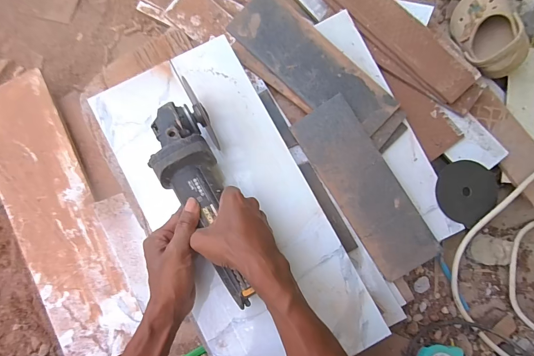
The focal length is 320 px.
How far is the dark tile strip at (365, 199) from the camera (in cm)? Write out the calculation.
Edges: (313, 109), (417, 268)
Physical size: about 29.9 cm
Apparent size = sqrt((417 - 313)^2 + (268 - 109)^2) = 190 px
Distance = focal length * physical size / apparent size = 320 * 29.9 / 190 = 50.4 cm
